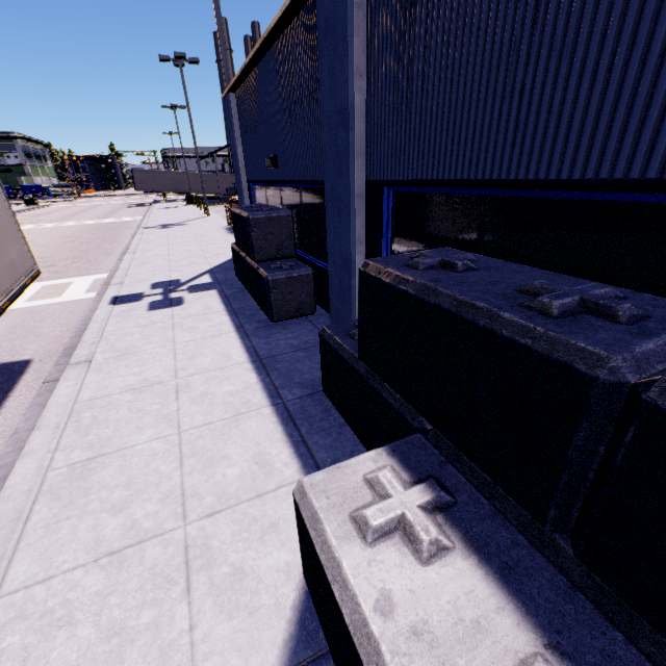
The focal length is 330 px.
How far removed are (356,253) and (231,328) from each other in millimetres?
2968

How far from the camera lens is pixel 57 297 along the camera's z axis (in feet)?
31.4

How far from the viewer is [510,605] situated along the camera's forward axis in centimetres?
139

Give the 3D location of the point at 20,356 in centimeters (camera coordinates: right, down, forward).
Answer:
(-592, 44, 630)

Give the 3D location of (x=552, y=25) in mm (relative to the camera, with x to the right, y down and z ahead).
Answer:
(1431, -2009, 2176)

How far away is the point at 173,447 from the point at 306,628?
2.25m

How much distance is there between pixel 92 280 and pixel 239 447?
35.0 feet

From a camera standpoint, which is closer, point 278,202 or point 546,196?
point 546,196

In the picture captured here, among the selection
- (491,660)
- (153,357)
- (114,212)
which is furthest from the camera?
(114,212)

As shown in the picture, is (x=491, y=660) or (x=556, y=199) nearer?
(x=491, y=660)

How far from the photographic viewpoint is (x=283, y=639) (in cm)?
209

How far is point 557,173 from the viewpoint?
2.34 m

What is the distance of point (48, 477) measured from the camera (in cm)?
333

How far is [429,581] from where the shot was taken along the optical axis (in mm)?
1482

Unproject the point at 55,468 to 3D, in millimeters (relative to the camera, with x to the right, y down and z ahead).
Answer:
(-2851, 1396, 3424)

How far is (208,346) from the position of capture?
581 centimetres

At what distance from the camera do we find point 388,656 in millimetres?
1258

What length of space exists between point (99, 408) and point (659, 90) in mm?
5865

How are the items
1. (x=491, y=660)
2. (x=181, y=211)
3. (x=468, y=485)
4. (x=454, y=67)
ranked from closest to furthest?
(x=491, y=660) → (x=468, y=485) → (x=454, y=67) → (x=181, y=211)

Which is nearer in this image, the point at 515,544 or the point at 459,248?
the point at 515,544

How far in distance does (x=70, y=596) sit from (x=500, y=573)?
9.36 feet

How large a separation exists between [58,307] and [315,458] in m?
9.04

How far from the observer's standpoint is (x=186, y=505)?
2980mm
